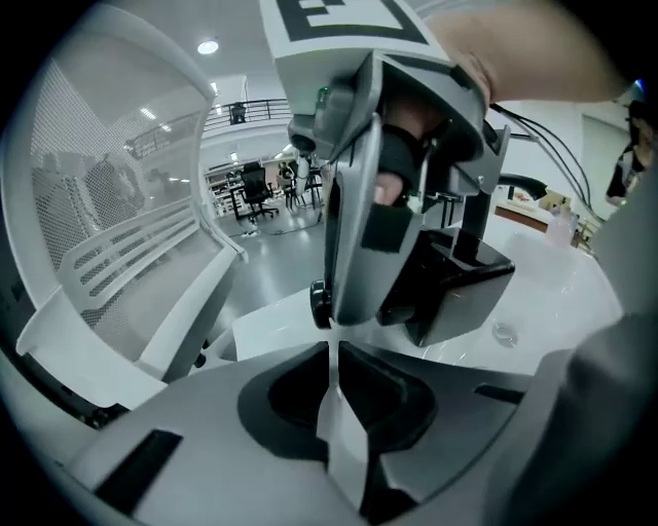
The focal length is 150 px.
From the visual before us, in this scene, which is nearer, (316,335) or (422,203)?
(422,203)

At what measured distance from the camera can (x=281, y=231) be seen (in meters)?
1.945

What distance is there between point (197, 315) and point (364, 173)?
0.309 meters

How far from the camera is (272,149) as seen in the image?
4.154 meters

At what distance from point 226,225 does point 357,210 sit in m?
3.603

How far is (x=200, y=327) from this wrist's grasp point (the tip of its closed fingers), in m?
0.265

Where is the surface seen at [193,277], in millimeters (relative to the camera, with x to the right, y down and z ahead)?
(-280, 26, 253)

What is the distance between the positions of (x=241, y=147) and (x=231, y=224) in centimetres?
311.4

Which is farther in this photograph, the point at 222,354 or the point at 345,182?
the point at 222,354

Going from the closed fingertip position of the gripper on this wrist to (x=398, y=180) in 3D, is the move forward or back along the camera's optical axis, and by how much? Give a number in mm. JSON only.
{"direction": "back", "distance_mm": 46}

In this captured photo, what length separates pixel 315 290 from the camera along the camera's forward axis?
4.73 inches

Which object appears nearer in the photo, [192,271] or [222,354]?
[192,271]

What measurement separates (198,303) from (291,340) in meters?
0.223

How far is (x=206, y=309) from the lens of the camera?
9.22 inches

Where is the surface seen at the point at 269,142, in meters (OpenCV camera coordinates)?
(-1.996, -3.921, 4.001)

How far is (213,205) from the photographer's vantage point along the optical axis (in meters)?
3.796

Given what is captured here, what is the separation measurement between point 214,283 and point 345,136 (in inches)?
13.30

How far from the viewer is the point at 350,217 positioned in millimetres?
76

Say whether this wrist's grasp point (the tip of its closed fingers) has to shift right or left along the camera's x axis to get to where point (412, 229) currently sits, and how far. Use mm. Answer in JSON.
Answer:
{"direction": "right", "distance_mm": 32}

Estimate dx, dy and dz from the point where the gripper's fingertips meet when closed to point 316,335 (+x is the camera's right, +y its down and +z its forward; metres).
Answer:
(-0.021, 0.004, 0.009)

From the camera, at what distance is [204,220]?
1.190ft

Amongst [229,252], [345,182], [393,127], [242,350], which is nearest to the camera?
[393,127]

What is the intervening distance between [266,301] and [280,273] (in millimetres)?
291

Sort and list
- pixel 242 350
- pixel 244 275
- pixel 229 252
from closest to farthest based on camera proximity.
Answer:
pixel 242 350
pixel 229 252
pixel 244 275

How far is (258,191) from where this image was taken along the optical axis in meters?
2.687

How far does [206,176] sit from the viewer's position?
3.659 metres

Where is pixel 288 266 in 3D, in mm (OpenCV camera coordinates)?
(-347, 11, 1194)
